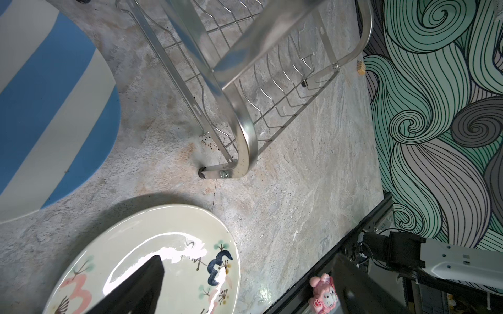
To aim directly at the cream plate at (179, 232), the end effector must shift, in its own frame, down.
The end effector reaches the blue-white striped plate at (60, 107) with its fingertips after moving 18 centimeters to the left, 5 centimeters up and 12 centimeters forward.
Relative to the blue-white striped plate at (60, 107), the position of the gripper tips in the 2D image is lower.
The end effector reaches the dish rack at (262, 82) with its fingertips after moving 3 centimeters to the right, 6 centimeters up and 30 centimeters forward.
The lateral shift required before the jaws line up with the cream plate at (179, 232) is 8 centimeters to the left.
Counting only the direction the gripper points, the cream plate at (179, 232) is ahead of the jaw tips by 10 centimeters.
